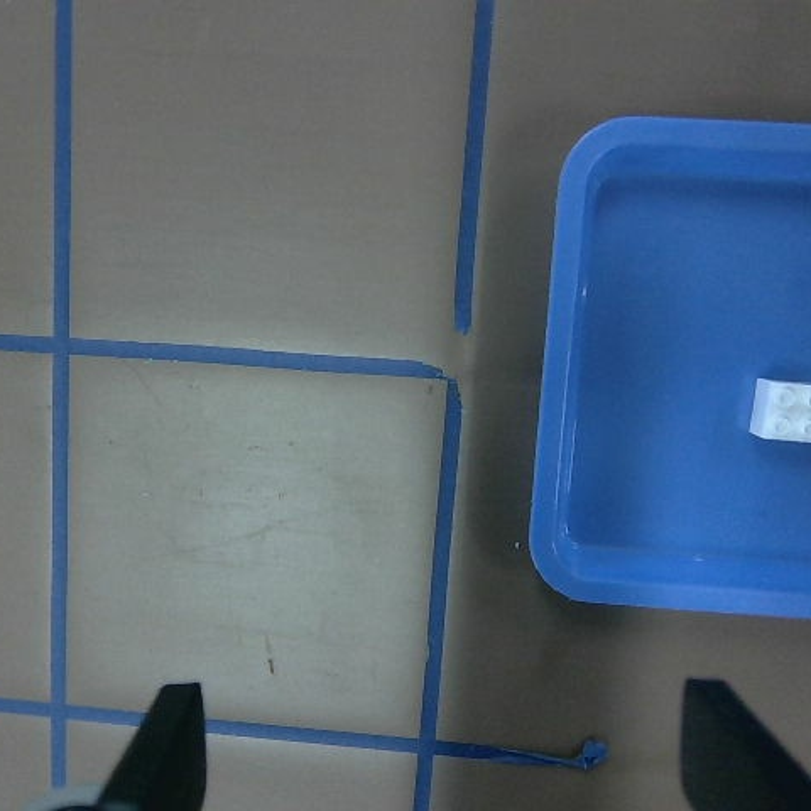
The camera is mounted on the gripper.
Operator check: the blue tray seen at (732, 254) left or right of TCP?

right

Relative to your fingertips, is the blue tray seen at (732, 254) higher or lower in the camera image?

higher

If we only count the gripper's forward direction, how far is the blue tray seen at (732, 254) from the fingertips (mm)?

299

